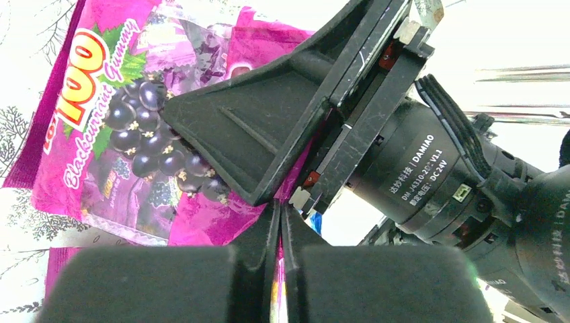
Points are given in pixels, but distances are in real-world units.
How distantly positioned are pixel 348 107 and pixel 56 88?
0.604 ft

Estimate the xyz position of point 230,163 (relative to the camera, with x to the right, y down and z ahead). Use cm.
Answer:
(-2.6, 0.0, 13.3)

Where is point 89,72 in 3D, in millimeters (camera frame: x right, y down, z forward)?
(-107, -50, 156)

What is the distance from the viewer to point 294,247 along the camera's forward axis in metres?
0.082

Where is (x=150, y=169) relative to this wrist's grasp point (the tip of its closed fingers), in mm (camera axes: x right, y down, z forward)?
(-72, -16, 9)

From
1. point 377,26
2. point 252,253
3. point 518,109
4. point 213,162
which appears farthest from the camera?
point 518,109

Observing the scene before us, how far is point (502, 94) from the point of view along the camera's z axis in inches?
18.45

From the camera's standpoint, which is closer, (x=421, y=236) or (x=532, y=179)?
(x=532, y=179)

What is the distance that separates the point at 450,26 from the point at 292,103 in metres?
0.390

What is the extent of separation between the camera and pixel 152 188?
15.9 centimetres

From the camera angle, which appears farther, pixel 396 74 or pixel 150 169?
pixel 150 169

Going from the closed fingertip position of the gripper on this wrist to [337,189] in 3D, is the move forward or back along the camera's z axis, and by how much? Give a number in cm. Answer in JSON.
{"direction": "back", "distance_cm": 2.9}

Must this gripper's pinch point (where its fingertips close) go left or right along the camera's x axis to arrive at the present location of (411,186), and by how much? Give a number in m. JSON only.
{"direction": "right", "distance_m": 0.056}

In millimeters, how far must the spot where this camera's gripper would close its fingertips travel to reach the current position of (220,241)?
40

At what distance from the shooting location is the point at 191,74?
15.8 cm

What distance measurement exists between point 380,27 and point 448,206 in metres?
0.078

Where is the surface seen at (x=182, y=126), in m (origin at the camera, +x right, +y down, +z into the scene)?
(-0.053, -0.019, 0.146)

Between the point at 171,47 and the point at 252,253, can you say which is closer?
the point at 252,253

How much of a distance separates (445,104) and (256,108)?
80mm

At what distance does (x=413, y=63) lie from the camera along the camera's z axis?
0.112 m

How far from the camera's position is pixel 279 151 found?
11.7cm

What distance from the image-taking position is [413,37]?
0.109 meters

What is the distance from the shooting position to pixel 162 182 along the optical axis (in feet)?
0.518

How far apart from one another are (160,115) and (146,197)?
0.046 meters

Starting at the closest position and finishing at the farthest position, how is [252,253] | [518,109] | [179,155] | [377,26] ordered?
[252,253], [377,26], [179,155], [518,109]

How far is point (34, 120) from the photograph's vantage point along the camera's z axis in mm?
177

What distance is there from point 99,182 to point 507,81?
22.40 inches
